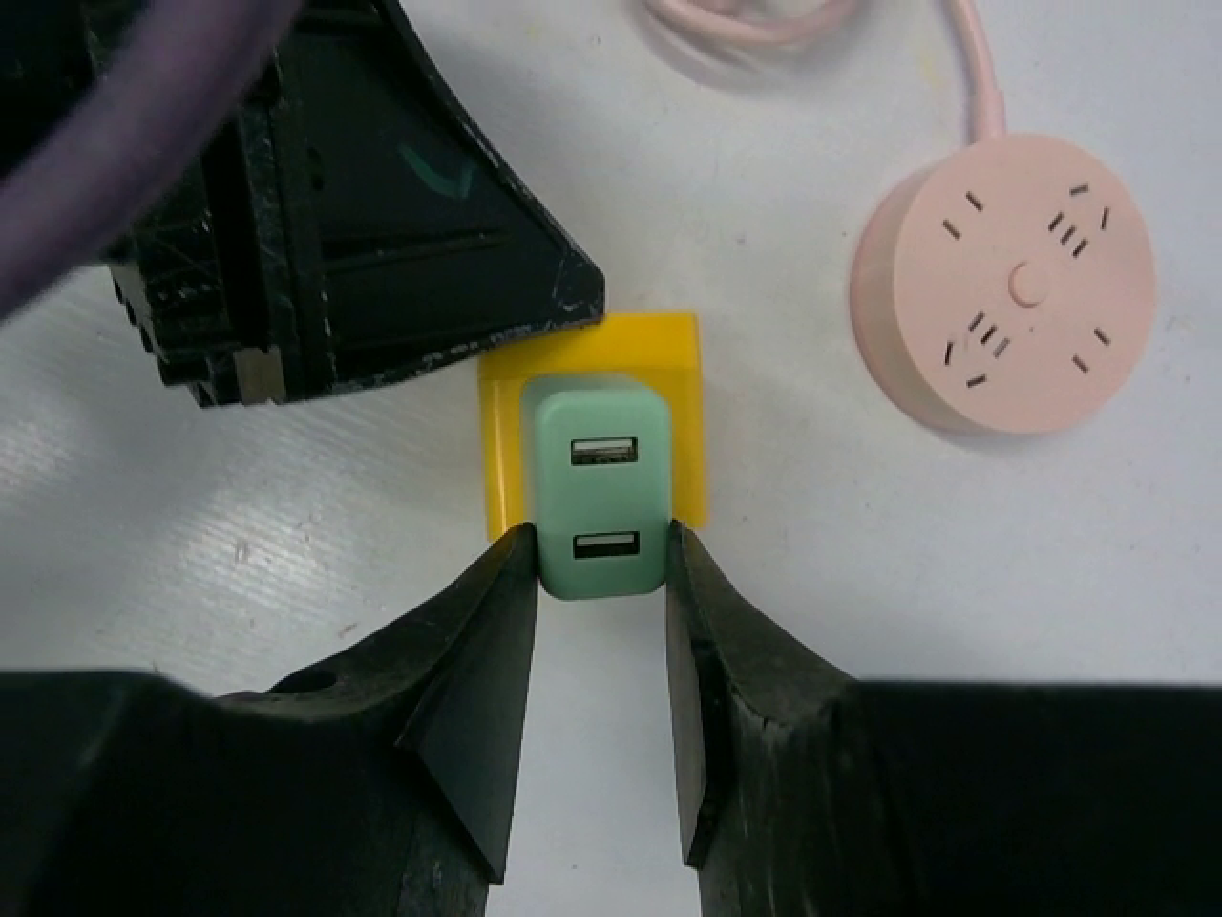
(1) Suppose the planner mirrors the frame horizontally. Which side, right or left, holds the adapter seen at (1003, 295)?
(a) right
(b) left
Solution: b
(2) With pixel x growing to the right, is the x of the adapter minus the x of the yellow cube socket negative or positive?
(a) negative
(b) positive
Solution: b
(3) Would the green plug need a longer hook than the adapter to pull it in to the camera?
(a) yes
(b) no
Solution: b
